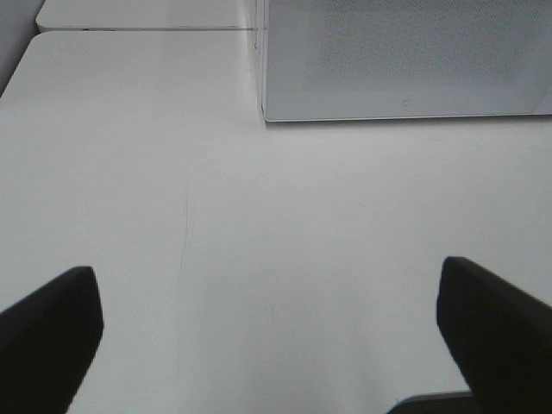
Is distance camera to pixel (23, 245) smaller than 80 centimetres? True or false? True.
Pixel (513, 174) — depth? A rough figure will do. 52 centimetres.
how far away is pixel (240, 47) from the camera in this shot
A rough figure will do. 71 centimetres.
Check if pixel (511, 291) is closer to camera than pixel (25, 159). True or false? True.
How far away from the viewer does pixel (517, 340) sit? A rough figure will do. 9 centimetres.
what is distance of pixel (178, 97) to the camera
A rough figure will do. 61 centimetres.
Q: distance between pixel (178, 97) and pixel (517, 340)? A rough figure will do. 58 centimetres.
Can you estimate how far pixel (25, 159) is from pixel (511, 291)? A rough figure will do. 56 centimetres.
